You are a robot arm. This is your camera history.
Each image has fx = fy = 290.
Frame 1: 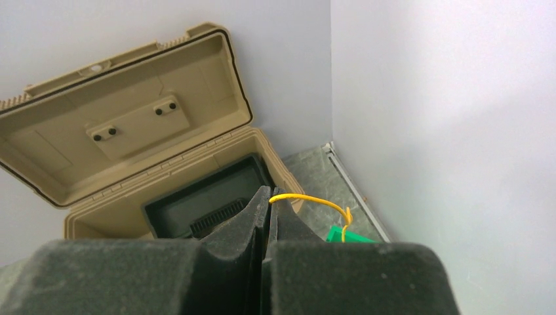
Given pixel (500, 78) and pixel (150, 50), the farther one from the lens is pixel (150, 50).
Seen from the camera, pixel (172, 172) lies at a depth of six hundred twenty millimetres.
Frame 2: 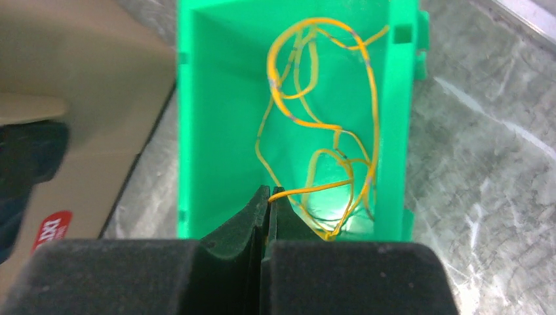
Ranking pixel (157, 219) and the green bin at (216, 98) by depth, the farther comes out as pixel (157, 219).
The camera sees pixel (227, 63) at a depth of one hundred seventy-four millimetres.
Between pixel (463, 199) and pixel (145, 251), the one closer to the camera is pixel (145, 251).
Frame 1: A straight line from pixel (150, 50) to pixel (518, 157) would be five hundred twenty-seven millimetres long.
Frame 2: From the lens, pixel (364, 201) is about one hundred ninety millimetres away.
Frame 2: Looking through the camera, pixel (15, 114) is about one hundred fifty-two millimetres away.
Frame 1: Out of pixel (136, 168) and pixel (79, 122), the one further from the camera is pixel (136, 168).
